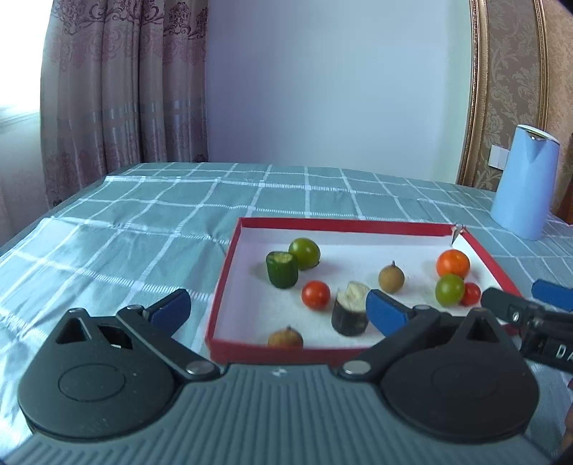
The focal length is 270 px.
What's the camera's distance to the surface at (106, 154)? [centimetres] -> The camera is 76.7 centimetres from the surface at (106, 154).
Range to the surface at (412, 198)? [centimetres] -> It's roughly 51.6 centimetres from the lens.
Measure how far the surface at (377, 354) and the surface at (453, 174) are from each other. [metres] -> Looks like 1.202 metres.
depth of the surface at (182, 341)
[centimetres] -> Close to 19.7 centimetres.
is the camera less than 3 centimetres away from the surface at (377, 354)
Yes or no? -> No
